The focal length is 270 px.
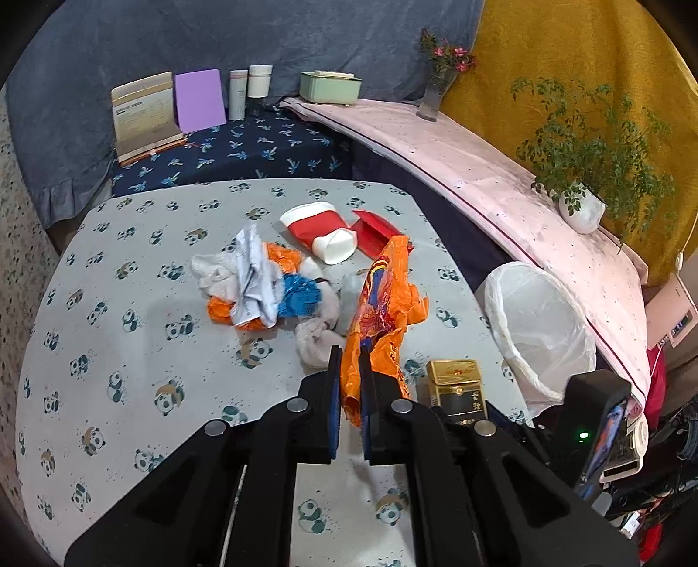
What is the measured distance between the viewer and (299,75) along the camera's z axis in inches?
30.46

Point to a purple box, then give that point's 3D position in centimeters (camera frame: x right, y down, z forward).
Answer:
[201, 100], at (-48.4, -59.4, 62.4)

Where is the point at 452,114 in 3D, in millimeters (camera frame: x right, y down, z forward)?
(492, -812, 1035)

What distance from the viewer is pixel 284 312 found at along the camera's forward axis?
25.1 cm

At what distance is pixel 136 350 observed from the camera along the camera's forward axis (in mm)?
215

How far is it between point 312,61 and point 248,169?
0.572m

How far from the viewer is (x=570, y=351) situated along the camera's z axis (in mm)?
361

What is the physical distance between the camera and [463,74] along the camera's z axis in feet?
2.789

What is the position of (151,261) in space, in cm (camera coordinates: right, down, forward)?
(-27.0, -3.0, 29.3)

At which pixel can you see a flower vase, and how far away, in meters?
(436, 91), 0.897 meters

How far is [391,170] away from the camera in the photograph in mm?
760

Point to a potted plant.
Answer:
(585, 209)

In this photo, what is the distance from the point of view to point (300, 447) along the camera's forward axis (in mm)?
65

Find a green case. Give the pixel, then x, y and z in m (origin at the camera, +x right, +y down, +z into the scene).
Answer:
(330, 87), at (-0.067, -0.657, 0.728)

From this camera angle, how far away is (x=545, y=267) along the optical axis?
1.349 feet

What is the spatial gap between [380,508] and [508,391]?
0.656 ft

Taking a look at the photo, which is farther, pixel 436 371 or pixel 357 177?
pixel 357 177

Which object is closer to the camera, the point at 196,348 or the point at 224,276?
the point at 196,348

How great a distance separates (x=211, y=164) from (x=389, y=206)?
1.405 feet

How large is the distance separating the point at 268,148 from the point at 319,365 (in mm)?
615

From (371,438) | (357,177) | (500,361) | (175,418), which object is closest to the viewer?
(371,438)

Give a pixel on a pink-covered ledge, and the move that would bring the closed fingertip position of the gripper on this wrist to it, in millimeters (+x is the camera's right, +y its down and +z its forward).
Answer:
[480,165], offset (395, -391, 561)

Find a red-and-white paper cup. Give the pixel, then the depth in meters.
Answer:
(318,230), 0.333 meters
